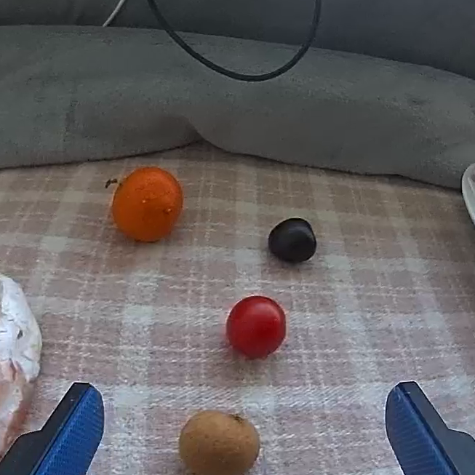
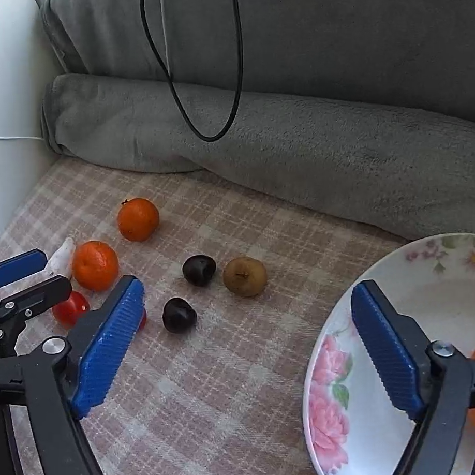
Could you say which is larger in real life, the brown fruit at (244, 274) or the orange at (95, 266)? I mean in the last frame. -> orange
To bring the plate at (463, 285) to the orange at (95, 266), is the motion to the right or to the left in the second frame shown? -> left
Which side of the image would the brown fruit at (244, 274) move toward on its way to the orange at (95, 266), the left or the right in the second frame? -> left
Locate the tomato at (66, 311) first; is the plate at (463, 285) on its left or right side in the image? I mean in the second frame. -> right
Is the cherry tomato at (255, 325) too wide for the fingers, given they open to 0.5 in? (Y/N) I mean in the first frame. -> Y
